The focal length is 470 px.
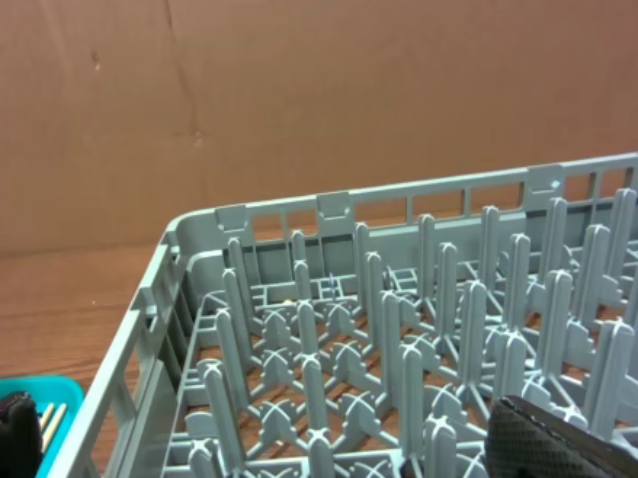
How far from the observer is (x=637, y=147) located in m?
0.600

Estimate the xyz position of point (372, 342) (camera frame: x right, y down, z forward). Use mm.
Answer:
(42, 83, 387)

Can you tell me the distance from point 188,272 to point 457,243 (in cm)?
25.7

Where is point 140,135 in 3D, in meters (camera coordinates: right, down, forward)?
(-0.223, -0.129, 0.567)

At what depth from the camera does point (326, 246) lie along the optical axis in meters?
0.473

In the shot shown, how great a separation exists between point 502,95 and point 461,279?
233 mm

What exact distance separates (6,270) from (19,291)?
3.22 inches

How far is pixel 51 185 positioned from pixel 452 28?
1.722 feet

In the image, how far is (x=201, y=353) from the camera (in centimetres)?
41.1

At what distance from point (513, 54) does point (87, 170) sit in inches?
20.69

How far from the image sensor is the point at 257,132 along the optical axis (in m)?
0.571

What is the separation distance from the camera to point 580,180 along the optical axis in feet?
1.841

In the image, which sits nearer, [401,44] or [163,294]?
[163,294]

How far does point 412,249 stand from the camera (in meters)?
0.470

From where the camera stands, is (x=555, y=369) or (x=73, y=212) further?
(x=73, y=212)

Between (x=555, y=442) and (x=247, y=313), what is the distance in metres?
0.368

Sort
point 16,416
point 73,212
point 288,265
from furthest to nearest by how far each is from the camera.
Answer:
point 73,212 → point 288,265 → point 16,416

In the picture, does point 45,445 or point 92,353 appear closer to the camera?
point 45,445

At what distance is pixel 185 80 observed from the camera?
1.777 feet

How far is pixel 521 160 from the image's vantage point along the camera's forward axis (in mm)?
601

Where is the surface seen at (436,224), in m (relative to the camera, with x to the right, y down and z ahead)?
(0.110, -0.014, 0.465)

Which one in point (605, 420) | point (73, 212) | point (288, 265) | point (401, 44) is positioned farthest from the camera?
point (73, 212)

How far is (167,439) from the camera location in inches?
11.88
